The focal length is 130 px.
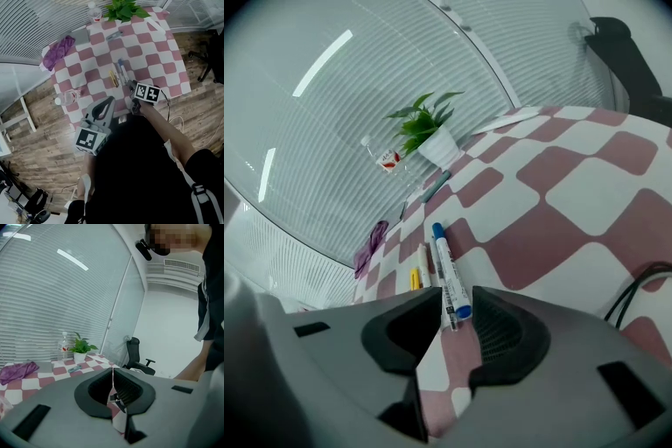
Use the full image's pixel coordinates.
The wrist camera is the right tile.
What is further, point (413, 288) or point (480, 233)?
point (413, 288)

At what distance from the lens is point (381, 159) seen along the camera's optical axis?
330 millimetres

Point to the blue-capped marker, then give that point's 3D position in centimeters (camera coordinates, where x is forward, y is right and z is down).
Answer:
(444,262), at (15.8, -0.4, 4.8)

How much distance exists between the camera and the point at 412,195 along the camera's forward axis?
45.9 centimetres

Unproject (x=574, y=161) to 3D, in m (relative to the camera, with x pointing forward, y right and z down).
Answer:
(0.113, 0.156, -0.078)

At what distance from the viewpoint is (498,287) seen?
11.3 cm

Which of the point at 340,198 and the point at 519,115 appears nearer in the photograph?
the point at 519,115

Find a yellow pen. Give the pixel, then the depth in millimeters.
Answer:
(414, 280), 193 millimeters

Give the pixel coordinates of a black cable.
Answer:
(659, 266)

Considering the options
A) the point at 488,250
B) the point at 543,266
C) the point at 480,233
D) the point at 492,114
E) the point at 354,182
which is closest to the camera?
the point at 543,266

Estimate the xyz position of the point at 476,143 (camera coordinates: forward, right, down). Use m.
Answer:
(0.334, 0.078, -0.228)

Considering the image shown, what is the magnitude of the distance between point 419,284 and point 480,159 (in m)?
0.27

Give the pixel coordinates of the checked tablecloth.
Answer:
[590, 202]

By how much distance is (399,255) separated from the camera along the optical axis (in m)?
0.29

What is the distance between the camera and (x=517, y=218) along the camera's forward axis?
5.35 inches

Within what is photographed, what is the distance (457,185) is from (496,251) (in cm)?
18.1

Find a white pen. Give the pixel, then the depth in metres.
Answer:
(422, 262), 0.196 metres

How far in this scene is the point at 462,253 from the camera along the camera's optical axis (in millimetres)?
166

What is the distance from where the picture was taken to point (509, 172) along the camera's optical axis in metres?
0.18

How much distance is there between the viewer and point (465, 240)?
0.17 m

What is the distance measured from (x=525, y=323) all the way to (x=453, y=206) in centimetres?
21.0

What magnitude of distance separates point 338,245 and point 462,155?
2.313ft
